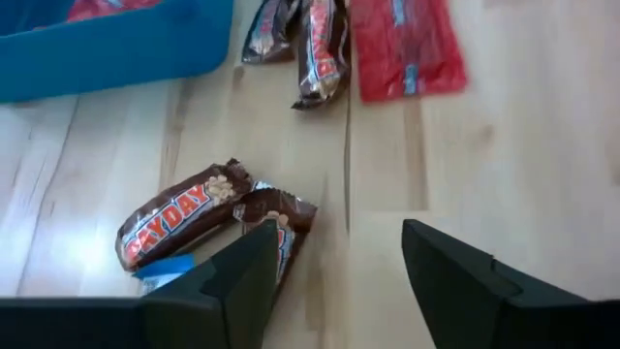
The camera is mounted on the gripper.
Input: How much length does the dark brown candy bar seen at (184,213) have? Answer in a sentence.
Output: That's around 88 mm.
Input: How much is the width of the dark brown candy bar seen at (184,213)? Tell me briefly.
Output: roughly 34 mm
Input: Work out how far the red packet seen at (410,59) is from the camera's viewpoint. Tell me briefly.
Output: 194 mm or so.
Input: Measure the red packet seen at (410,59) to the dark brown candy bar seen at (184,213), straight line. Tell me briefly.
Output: approx 163 mm
